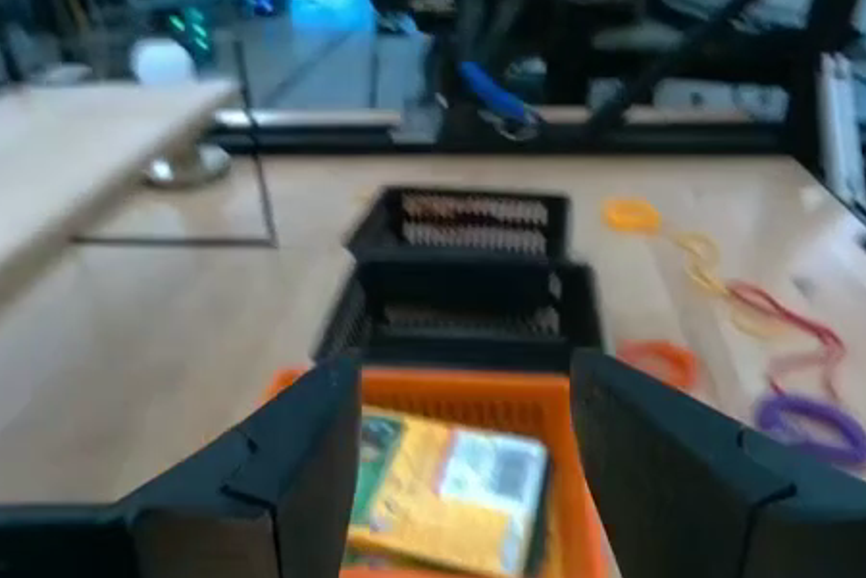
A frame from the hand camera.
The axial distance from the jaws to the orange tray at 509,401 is 6.5in.
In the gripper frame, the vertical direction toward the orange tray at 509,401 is down.
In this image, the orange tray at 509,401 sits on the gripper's right.
